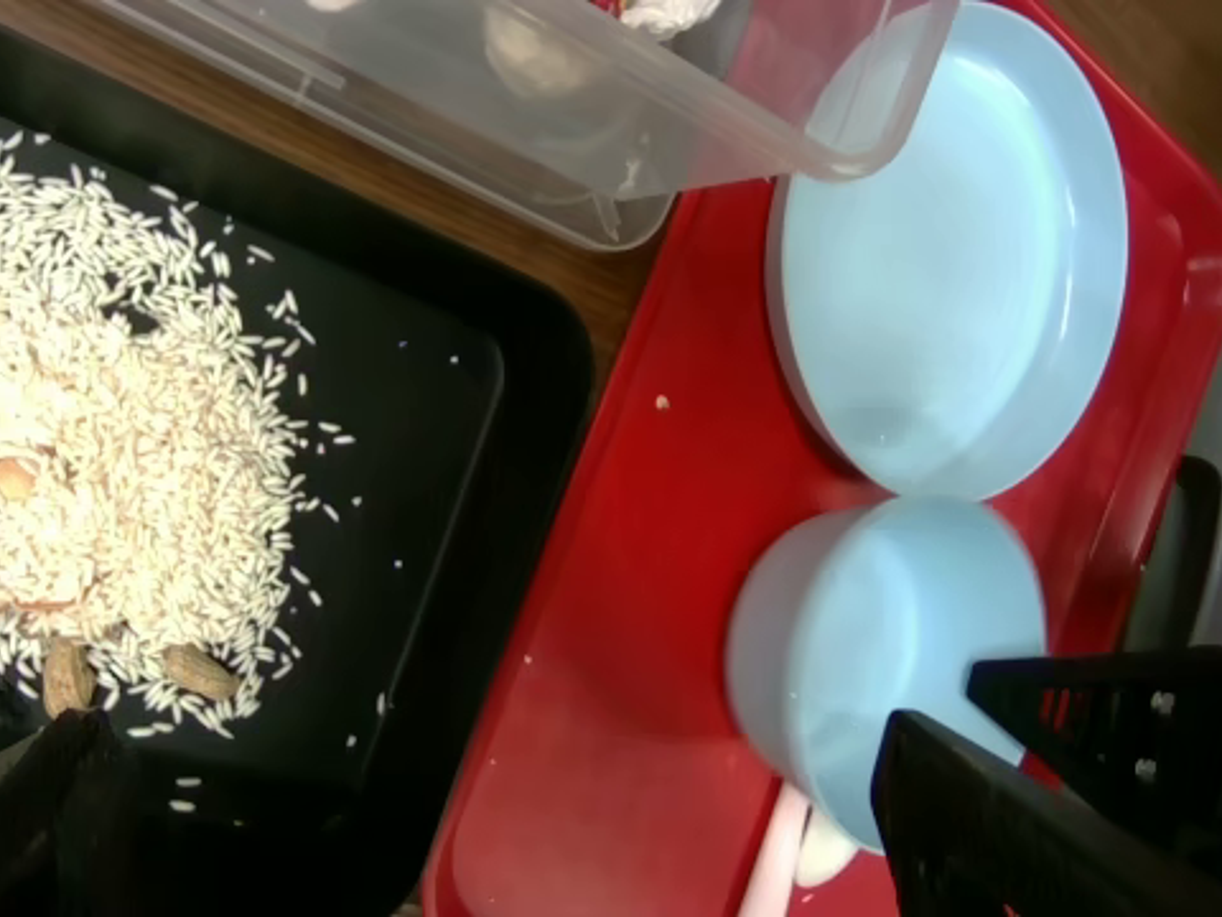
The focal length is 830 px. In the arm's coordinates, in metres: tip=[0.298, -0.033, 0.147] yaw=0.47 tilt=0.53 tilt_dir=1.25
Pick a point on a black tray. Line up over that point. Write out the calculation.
Black tray: at (319, 811)
Going straight down, the gripper lands at: (294, 530)
Error right in the image ≈ 0.007 m
Error up in the image ≈ -0.088 m
Image right, in the arm's axes = (cos(yaw), sin(yaw)) = (cos(0.47), sin(0.47)) = (0.892, 0.453)
Image up, in the arm's axes = (-sin(yaw), cos(yaw)) = (-0.453, 0.892)
Move = error right × image right + error up × image up = 0.007 × (0.892, 0.453) + (-0.088) × (-0.453, 0.892) = (0.046, -0.075) m
New position = tip + move = (0.298, -0.033) + (0.046, -0.075) = (0.344, -0.108) m
Length of the move = √(0.046² + (-0.075)²) = 0.088 m
Lined up before the move (within 0.02 m)? 0.088 ≥ 0.02, so no
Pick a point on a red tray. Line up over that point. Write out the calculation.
Red tray: at (614, 793)
Going straight down, the gripper lands at: (294, 530)
Error right in the image ≈ 0.112 m
Error up in the image ≈ -0.102 m
Image right, in the arm's axes = (cos(yaw), sin(yaw)) = (cos(0.47), sin(0.47)) = (0.892, 0.453)
Image up, in the arm's axes = (-sin(yaw), cos(yaw)) = (-0.453, 0.892)
Move = error right × image right + error up × image up = 0.112 × (0.892, 0.453) + (-0.102) × (-0.453, 0.892) = (0.146, -0.040) m
New position = tip + move = (0.298, -0.033) + (0.146, -0.040) = (0.444, -0.073) m
Length of the move = √(0.146² + (-0.040)²) = 0.151 m
Lined up before the move (within 0.02 m)? 0.151 ≥ 0.02, so no
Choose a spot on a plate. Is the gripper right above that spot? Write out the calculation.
Plate: at (948, 263)
Going straight down, the gripper lands at: (294, 530)
Error right in the image ≈ 0.256 m
Error up in the image ≈ 0.094 m
Image right, in the arm's axes = (cos(yaw), sin(yaw)) = (cos(0.47), sin(0.47)) = (0.892, 0.453)
Image up, in the arm's axes = (-sin(yaw), cos(yaw)) = (-0.453, 0.892)
Move = error right × image right + error up × image up = 0.256 × (0.892, 0.453) + 0.094 × (-0.453, 0.892) = (0.186, 0.200) m
New position = tip + move = (0.298, -0.033) + (0.186, 0.200) = (0.484, 0.167) m
Length of the move = √(0.186² + 0.200²) = 0.273 m
Lined up (within 0.02 m)? 0.273 ≥ 0.02, so no
